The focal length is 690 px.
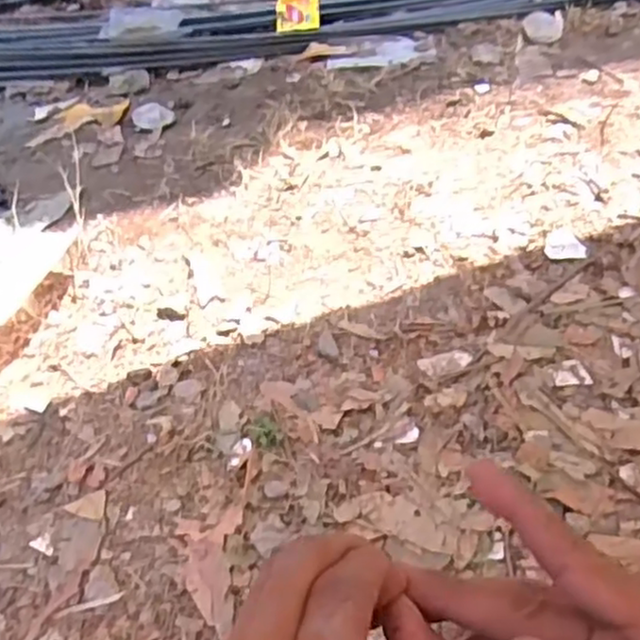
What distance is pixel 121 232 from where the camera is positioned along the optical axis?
1222 millimetres

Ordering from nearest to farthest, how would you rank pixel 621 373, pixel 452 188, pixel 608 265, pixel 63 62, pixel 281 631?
pixel 281 631 → pixel 621 373 → pixel 608 265 → pixel 452 188 → pixel 63 62

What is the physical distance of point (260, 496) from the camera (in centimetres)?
90.2

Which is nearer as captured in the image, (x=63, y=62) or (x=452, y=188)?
(x=452, y=188)

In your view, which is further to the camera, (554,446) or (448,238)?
(448,238)

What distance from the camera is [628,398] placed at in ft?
3.13

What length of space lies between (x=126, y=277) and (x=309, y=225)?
32.1 cm

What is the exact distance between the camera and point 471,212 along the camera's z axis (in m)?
1.19

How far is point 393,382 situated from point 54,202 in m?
0.75

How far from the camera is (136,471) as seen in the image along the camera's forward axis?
93.2cm

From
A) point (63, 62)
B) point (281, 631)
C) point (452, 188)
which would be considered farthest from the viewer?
point (63, 62)

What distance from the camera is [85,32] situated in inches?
60.94

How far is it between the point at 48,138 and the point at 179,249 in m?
0.49

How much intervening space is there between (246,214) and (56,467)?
0.53 meters

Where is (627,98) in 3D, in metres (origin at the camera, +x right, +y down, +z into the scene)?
(0.602, -0.434, 1.346)

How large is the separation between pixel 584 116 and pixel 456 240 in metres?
0.42

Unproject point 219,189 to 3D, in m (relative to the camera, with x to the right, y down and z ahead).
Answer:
(-0.185, -0.240, 1.271)

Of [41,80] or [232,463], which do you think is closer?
[232,463]

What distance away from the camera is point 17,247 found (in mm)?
1203

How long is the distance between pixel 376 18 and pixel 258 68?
0.998 ft

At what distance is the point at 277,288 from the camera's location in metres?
1.12

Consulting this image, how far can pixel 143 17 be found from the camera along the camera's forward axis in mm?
1575

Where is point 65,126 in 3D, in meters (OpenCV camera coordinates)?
(-0.538, -0.410, 1.462)
